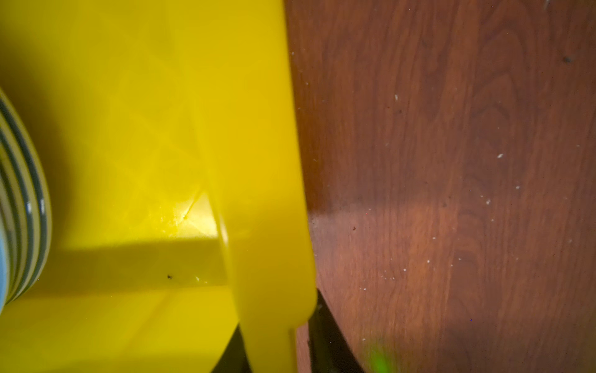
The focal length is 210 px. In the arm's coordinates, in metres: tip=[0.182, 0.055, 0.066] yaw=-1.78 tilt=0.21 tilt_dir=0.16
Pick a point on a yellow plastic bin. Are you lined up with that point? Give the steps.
Yellow plastic bin: at (147, 91)
Spot straight below the gripper: (290, 232)
Gap right in the image: about -0.083 m
Gap up in the image: about 0.090 m
Image right, in the arm's axes = (cos(yaw), sin(yaw)) = (cos(-1.78), sin(-1.78)) = (-0.208, -0.978)
Image up, in the arm's axes = (-sin(yaw), cos(yaw)) = (0.978, -0.208)
Move = gap right * image right + gap up * image up = -0.083 * (-0.208, -0.978) + 0.090 * (0.978, -0.208) = (0.105, 0.062) m
Target = tip + move = (0.182, 0.055) + (0.105, 0.062) = (0.287, 0.117) m
Distance to move = sqrt(0.105^2 + 0.062^2) = 0.122 m
Lined up (within 0.02 m)? 0.122 >= 0.02, so no
